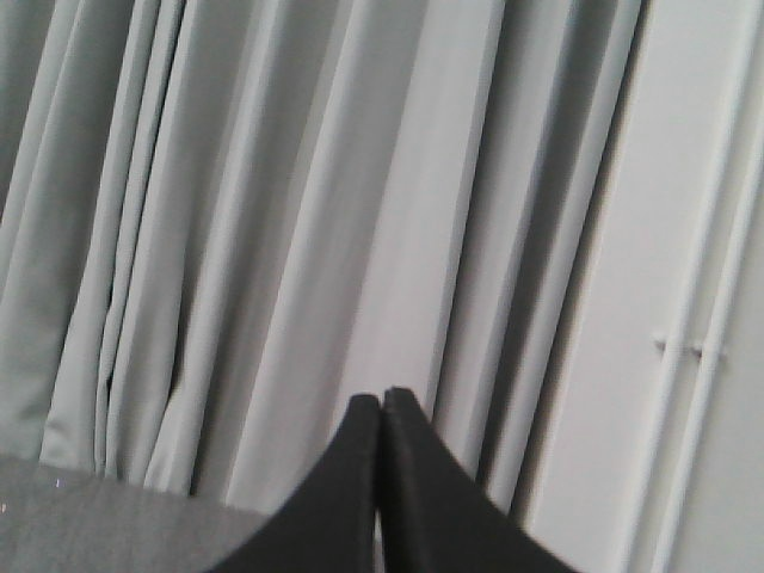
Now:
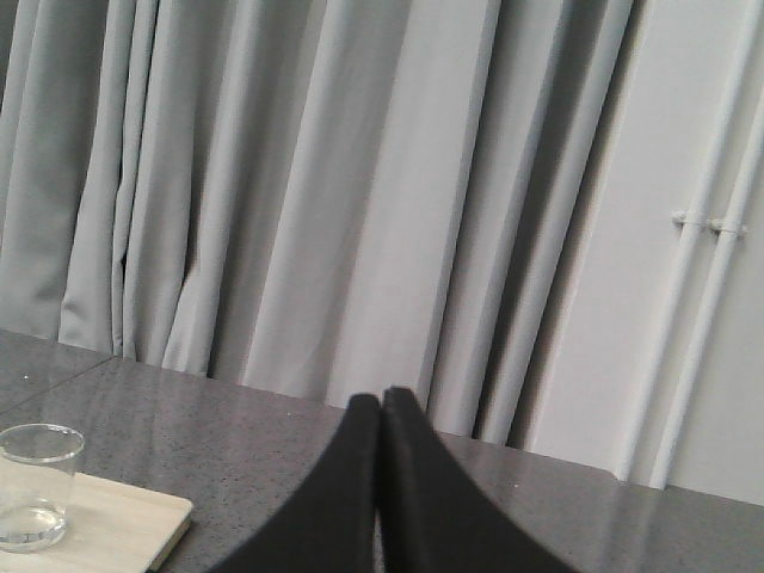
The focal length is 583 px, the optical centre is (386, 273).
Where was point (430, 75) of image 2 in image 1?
[415, 200]
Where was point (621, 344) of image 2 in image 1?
[609, 465]
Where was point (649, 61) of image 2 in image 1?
[624, 190]
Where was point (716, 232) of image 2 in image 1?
[698, 354]
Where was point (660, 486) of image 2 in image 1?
out of view
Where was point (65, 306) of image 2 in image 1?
[48, 425]
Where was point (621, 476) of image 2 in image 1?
out of view
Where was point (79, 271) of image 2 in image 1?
[65, 389]
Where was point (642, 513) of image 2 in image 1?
out of view
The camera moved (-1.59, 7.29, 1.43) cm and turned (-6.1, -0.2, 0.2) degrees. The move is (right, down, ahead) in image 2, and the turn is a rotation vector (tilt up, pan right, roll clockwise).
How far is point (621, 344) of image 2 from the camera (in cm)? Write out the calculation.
Same point in image 1: (609, 465)
Lens distortion: small
Without the rotation = (609, 465) rotated by (6.1, 0.2, -0.2) degrees = (605, 398)
Parallax in y = 398 - 344 = 54 px
Pixels from centre = 398 - 273 = 125 px
Depth = (focal length * move down - pixels from centre * move ahead) / parallax = (583 * 7.29 - 125 * 1.43) / 54 = (4250.07 - 178.75) / 54 = 4071.32 / 54 = 75.4 cm
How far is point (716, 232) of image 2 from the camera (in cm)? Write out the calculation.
Same point in image 1: (698, 354)
Lens distortion: small
Without the rotation = (698, 354) rotated by (6.1, 0.2, -0.2) degrees = (698, 290)
Parallax in y = 290 - 232 = 58 px
Pixels from centre = 290 - 273 = 17 px
Depth = (focal length * move down - pixels from centre * move ahead) / parallax = (583 * 7.29 - 17 * 1.43) / 58 = (4250.07 - 24.31) / 58 = 4225.76 / 58 = 72.9 cm
